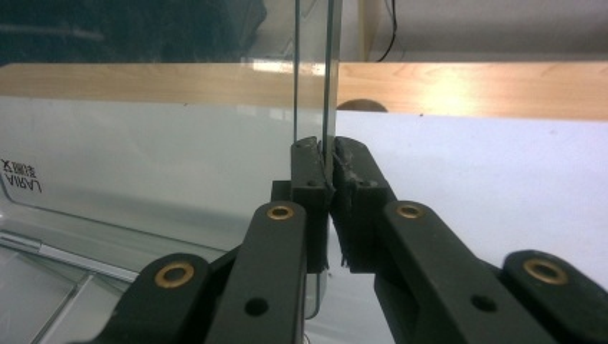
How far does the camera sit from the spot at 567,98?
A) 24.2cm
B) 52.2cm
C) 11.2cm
A
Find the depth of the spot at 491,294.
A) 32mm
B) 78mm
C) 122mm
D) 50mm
D
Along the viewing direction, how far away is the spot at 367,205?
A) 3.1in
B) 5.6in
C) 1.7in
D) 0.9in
A
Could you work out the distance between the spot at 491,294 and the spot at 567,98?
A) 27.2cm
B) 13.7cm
A
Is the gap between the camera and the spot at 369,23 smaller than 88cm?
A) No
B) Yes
A
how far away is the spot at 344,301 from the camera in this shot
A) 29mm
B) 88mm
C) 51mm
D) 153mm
D
